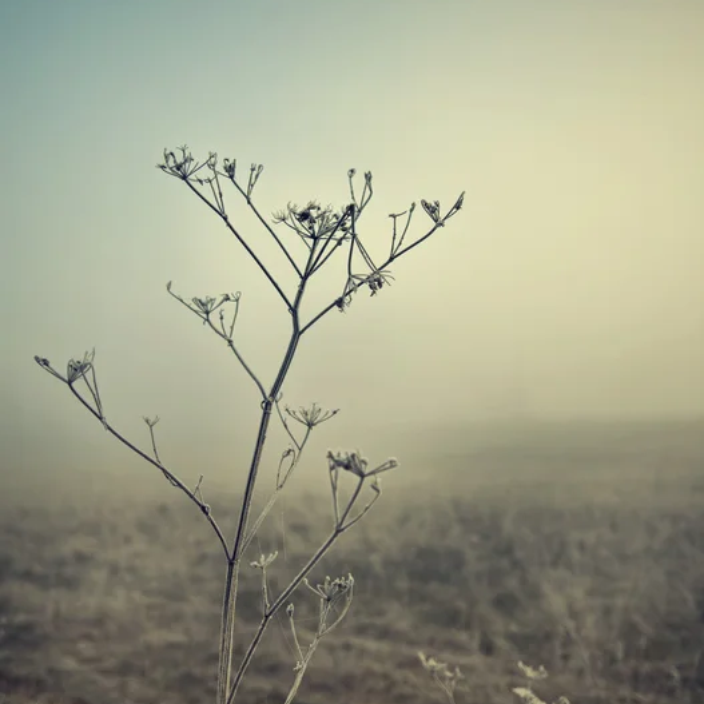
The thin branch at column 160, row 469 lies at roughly 30in from the camera.
